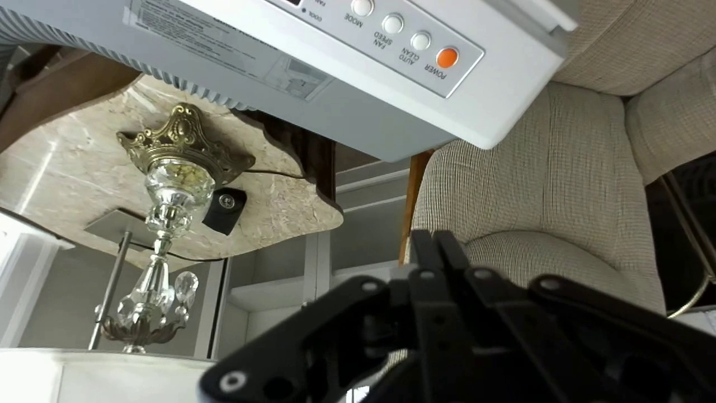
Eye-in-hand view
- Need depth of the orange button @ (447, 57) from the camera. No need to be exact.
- 31 cm
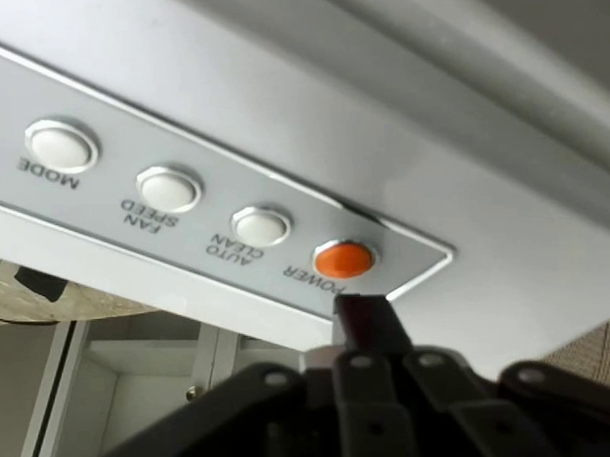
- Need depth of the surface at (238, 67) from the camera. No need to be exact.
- 12 cm
